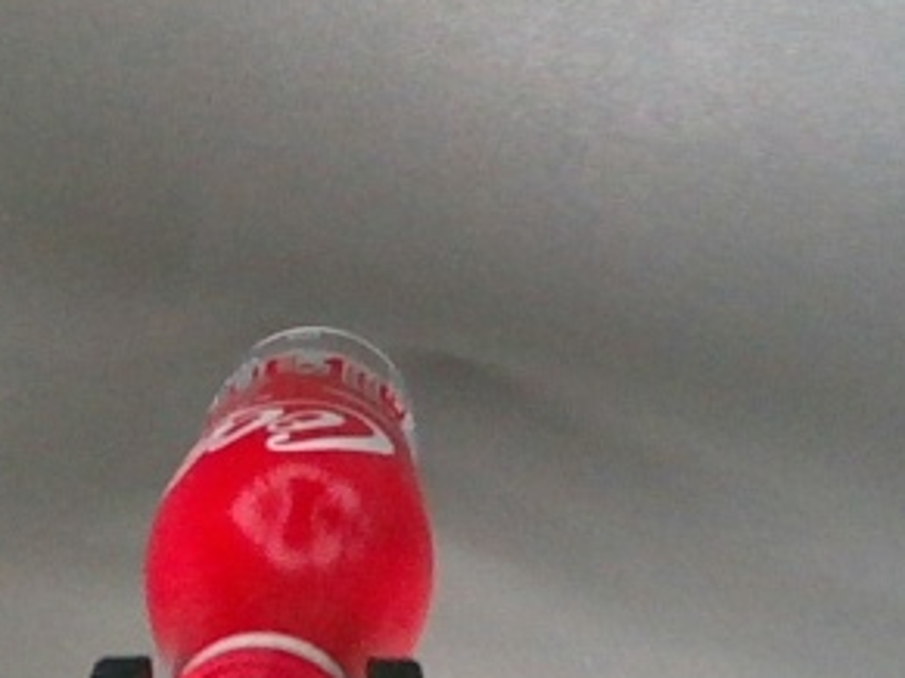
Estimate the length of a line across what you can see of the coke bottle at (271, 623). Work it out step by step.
Real size ≈ 4.5 cm
Edges: (150, 622), (423, 625)
Apparent size = √((423 - 150)² + (625 - 622)²) = 273 px
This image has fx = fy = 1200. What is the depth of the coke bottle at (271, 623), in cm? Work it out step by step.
Distance = focal length · real size / apparent size = 1200 · 4.5 / 273 = 19.8 cm
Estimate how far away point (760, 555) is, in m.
0.374
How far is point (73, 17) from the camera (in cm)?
35.2
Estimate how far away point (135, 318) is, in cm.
36.3
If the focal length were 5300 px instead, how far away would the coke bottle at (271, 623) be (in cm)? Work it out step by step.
Distance = focal length · real size / apparent size = 5300 · 4.5 / 273 = 87.4 cm
